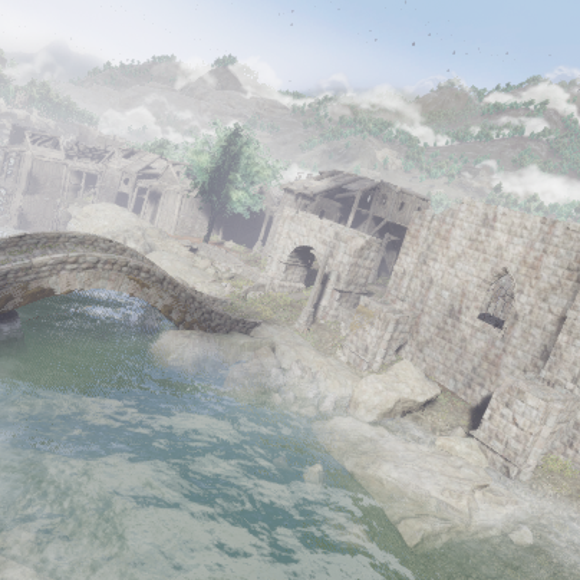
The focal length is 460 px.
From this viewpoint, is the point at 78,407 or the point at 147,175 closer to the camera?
the point at 78,407

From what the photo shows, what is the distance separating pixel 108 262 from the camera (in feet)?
69.1

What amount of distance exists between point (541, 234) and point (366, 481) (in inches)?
543

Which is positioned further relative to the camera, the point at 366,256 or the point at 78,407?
the point at 366,256

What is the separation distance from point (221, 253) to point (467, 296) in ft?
83.7

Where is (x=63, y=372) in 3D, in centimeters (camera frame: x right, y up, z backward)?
(-987, -359, -1997)

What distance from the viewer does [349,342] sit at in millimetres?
26467

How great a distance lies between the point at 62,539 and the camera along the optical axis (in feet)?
39.3

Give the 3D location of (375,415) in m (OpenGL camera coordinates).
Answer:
(3.89, -5.72, -21.01)

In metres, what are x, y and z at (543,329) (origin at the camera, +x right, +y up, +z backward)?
(11.54, -1.78, -21.04)

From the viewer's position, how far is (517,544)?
15.5 m

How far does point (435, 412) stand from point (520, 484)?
4830 mm

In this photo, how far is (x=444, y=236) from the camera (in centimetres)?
2532

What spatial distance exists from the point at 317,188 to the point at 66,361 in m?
27.5

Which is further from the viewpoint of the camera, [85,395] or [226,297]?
[226,297]

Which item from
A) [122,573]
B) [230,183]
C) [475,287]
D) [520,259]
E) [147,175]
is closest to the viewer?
[122,573]

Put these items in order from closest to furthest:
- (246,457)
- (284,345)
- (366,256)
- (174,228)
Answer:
(246,457)
(284,345)
(366,256)
(174,228)

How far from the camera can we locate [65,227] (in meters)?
53.0

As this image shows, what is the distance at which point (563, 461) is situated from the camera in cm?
1964

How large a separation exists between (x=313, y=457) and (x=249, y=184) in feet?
117

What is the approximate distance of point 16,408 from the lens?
1644cm

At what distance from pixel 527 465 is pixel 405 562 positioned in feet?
24.4

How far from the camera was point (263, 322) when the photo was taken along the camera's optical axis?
94.2 ft
